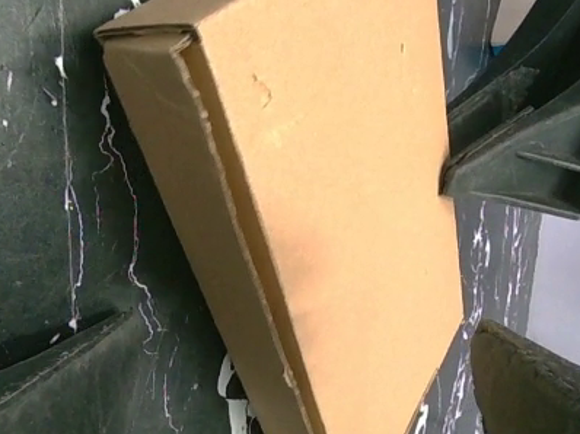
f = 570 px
What's the fingertip-to-target distance if the target is the box at <279, 79>? Tell me briefly.
=> Measured at the fingertips, my distance to the box at <279, 79> is 6.3 cm.
